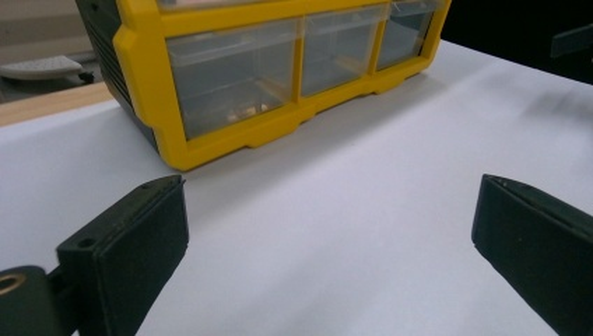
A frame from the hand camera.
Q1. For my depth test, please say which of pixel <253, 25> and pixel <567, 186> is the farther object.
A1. pixel <567, 186>

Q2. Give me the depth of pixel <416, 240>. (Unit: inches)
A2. 8.5 inches

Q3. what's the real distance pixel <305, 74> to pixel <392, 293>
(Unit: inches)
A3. 8.1 inches

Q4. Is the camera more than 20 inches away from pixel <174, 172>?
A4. no

